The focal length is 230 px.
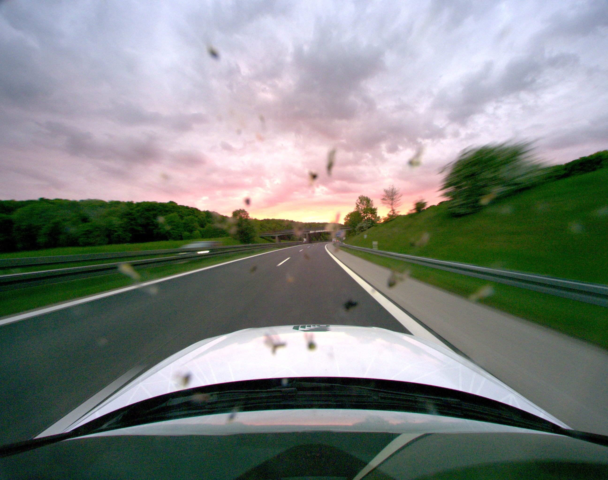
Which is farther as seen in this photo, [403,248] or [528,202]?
[403,248]

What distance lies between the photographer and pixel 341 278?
890cm

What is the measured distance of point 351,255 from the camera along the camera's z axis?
20866 mm

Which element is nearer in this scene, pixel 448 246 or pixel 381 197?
pixel 448 246

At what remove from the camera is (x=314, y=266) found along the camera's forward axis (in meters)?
13.1

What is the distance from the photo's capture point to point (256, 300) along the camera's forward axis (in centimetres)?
589

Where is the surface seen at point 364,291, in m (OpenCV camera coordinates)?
(1.66, 1.54, 6.75)

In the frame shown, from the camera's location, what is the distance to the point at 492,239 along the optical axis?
1143cm

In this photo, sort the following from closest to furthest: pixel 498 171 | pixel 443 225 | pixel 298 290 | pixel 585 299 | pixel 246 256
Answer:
1. pixel 585 299
2. pixel 298 290
3. pixel 498 171
4. pixel 443 225
5. pixel 246 256

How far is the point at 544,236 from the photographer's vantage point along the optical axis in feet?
30.2

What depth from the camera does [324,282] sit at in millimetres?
8060

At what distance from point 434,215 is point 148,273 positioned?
2603 cm

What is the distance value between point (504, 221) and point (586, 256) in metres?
6.35

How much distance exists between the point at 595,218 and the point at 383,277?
7863 mm

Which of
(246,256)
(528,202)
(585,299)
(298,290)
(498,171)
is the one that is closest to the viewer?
(585,299)

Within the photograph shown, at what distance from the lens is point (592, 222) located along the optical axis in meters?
8.29

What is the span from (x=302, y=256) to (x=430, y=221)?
44.6ft

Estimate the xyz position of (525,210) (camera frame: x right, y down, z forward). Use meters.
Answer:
(12.02, -1.52, 12.62)

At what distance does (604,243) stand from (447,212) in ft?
55.1

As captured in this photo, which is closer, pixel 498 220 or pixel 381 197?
pixel 498 220

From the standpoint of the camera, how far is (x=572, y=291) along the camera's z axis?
12.3 ft

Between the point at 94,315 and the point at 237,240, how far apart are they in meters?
71.5

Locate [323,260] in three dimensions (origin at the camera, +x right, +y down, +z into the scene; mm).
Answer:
(1127, 1594, 17265)
